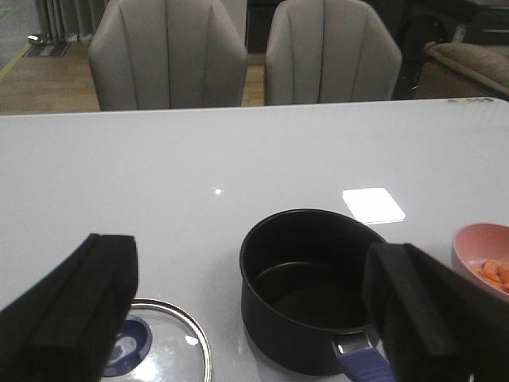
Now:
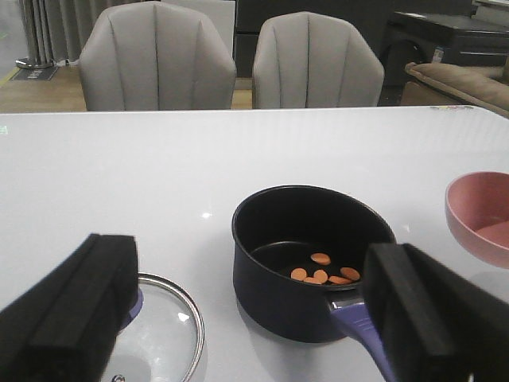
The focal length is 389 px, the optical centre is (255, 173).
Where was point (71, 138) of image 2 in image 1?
[83, 142]
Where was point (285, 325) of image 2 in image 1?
[292, 359]
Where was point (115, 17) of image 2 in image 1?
[125, 3]
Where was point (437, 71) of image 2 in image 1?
[458, 52]
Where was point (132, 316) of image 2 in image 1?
[142, 357]
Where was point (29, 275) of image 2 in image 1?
hidden
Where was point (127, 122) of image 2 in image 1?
[138, 122]
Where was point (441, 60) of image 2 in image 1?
[463, 39]
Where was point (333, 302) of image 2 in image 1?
[339, 346]
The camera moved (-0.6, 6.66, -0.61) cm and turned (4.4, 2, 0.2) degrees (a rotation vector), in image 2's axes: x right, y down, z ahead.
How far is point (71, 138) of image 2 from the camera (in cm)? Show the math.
Match in image 1: (83, 142)
Lens distortion: small
With the camera's turn undone = (83, 142) rotated by (-4.4, -2, -0.2) degrees = (67, 172)
Shift in y = 172 - 138 = 34 px
Pixels from centre = 172 - 173 = -1 px
Depth = (focal length × move down - pixels from centre × move ahead) / shift = (389 × 6.66 - (-1) × (-0.61)) / 34 = (2590.74 - 0.61) / 34 = 2590.13 / 34 = 76.2 cm
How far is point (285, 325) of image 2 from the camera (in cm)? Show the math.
Match in image 1: (292, 359)
Lens distortion: small
With the camera's turn undone = (292, 359) rotated by (-4.4, -2, -0.2) degrees = (280, 396)
Shift in y = 396 - 325 = 71 px
Pixels from centre = 396 - 173 = 223 px
Depth = (focal length × move down - pixels from centre × move ahead) / shift = (389 × 6.66 - 223 × (-0.61)) / 71 = (2590.74 - (-136.03)) / 71 = 2726.77 / 71 = 38.4 cm
